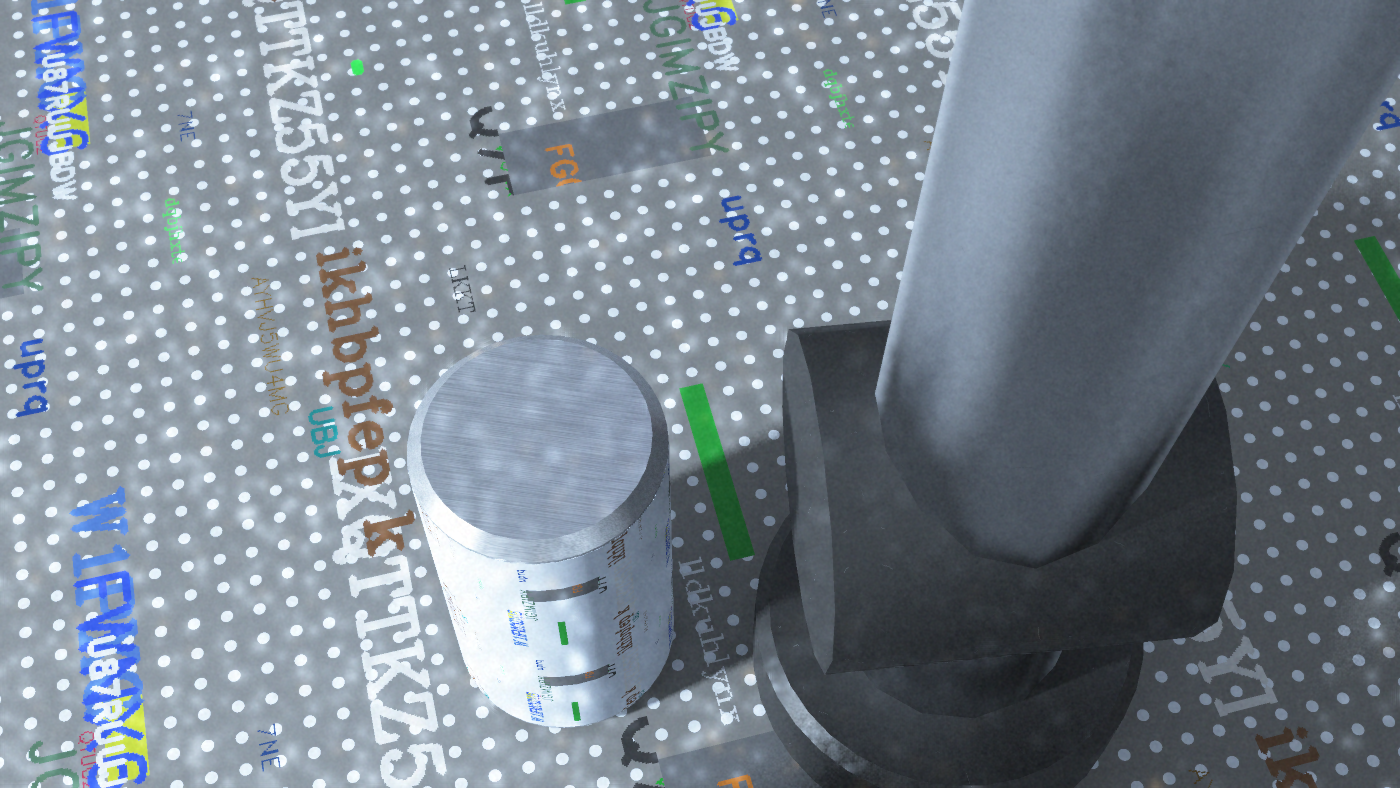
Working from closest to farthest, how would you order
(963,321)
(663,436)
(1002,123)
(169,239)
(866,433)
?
1. (1002,123)
2. (963,321)
3. (866,433)
4. (663,436)
5. (169,239)

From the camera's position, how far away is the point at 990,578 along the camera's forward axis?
0.391 meters

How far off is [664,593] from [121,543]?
18.8 centimetres

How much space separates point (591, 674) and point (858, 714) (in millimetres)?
76

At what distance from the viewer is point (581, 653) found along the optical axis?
0.463 metres

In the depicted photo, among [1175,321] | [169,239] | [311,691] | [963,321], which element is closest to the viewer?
[1175,321]

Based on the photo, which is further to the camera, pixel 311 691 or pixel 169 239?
pixel 169 239

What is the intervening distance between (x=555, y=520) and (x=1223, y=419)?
0.521 feet

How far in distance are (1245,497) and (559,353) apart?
24.8 cm

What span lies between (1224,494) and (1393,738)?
17.2cm

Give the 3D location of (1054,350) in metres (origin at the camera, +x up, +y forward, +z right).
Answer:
(0.008, 0.301, 0.063)

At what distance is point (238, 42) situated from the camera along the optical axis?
0.657 meters

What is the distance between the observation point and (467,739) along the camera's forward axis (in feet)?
1.679

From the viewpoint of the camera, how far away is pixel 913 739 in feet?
1.560

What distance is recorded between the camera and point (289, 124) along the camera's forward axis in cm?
63.6

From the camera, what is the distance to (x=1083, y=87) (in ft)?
0.795

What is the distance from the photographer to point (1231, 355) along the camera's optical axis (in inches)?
22.97

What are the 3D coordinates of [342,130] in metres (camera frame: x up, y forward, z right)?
(0.098, 0.634, -0.133)

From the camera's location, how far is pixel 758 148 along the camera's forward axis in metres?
0.630

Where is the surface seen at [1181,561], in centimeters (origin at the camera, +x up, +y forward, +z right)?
(-3.9, 39.3, 11.1)

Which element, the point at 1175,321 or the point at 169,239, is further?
the point at 169,239

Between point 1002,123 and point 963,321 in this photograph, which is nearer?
point 1002,123

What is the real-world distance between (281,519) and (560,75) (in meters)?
0.207
